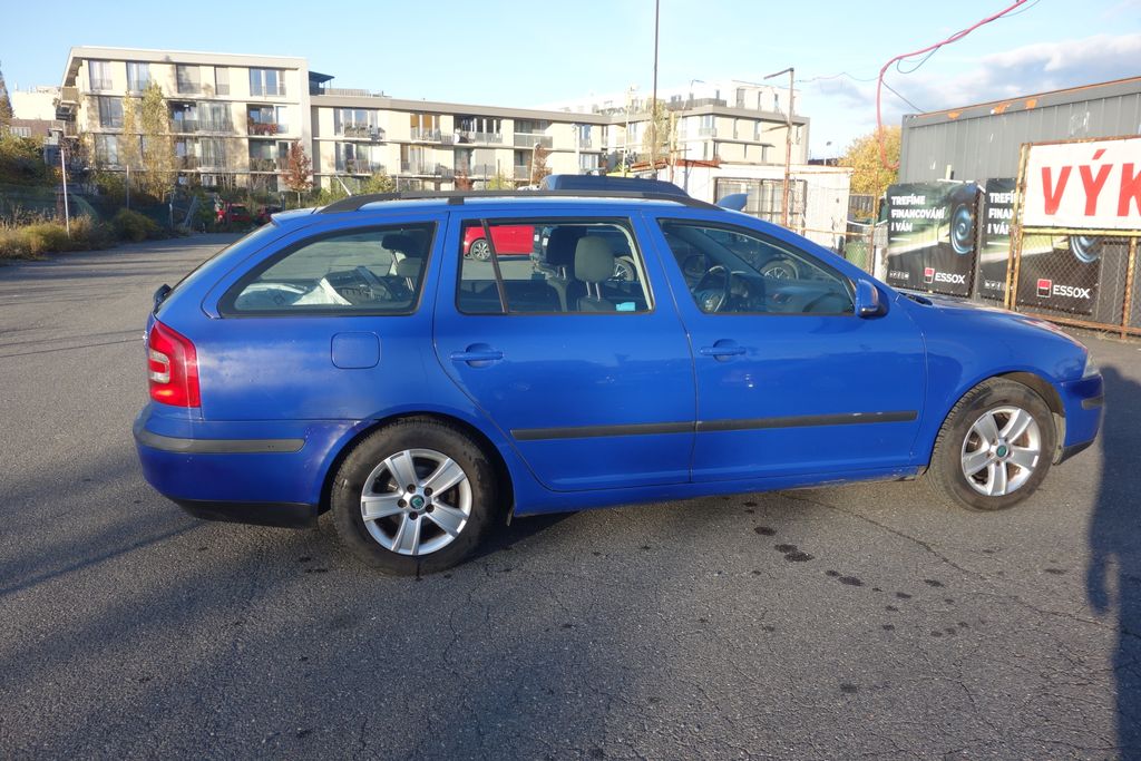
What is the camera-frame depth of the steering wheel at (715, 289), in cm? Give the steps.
Opposite edges: (714, 265), (713, 312)
Real size across the view ~ 25.5 cm
Apparent size = sqrt((714 - 713)**2 + (312 - 265)**2) = 47 px
Focal length ~ 890 px
Distance from the camera = focal length * real size / apparent size = 890 * 25.5 / 47 = 482.9 cm
